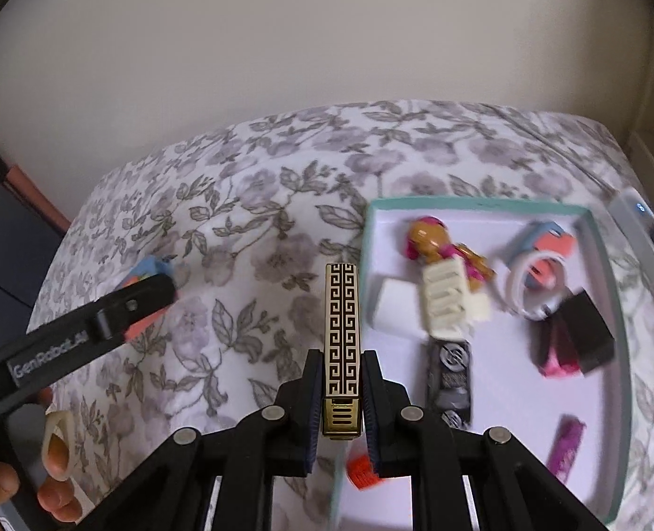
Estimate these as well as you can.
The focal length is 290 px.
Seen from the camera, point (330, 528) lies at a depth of 0.14 metres.
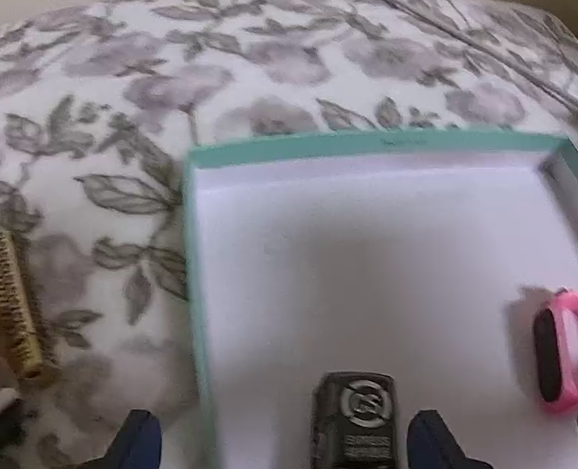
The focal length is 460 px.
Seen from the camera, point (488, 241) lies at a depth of 0.23 metres.
